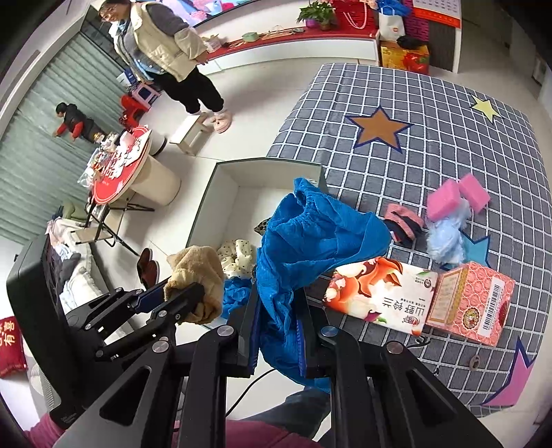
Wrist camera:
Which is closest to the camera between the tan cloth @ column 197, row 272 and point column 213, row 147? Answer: the tan cloth @ column 197, row 272
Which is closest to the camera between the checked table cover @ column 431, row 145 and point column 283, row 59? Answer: the checked table cover @ column 431, row 145
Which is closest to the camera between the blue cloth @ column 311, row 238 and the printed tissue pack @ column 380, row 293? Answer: the blue cloth
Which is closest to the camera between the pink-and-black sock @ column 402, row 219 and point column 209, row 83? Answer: the pink-and-black sock @ column 402, row 219
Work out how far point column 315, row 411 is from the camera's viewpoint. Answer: about 378 millimetres
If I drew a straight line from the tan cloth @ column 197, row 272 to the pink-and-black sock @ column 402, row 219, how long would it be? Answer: about 297 millimetres
